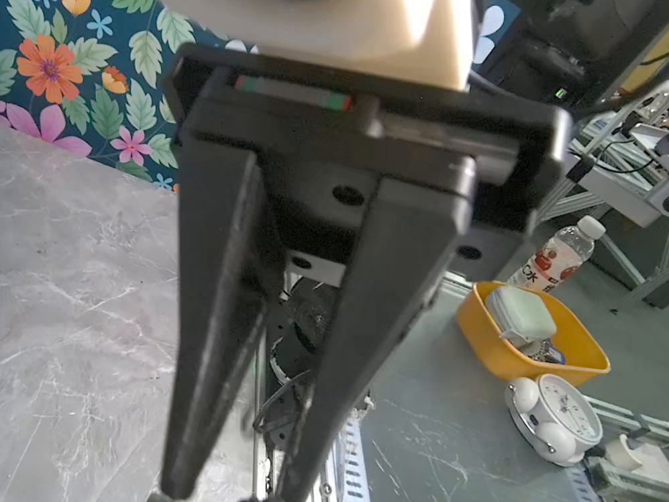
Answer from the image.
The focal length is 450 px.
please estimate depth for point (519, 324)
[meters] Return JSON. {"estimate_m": 0.726}
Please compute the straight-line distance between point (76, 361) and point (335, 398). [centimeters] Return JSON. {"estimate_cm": 39.7}
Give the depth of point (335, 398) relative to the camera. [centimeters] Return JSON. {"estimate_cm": 9.9}
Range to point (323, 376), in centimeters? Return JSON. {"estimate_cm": 9.9}
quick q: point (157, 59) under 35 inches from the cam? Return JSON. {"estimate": true}
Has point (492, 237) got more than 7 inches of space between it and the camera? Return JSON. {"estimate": false}
